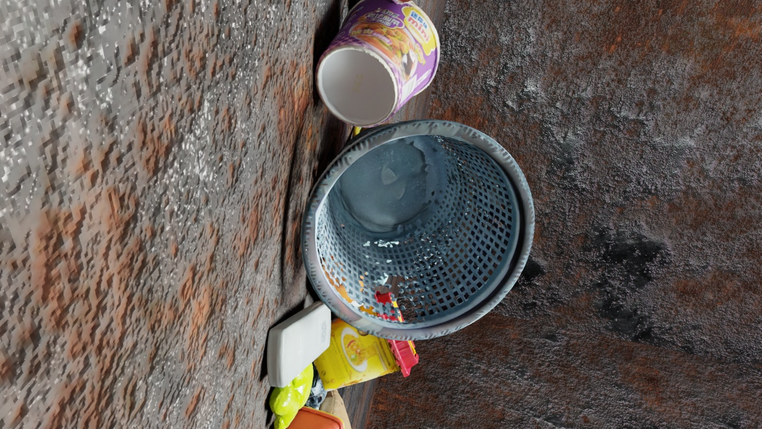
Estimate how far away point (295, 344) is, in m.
0.58
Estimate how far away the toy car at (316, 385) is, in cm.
78.5
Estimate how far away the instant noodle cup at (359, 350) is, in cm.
73.0
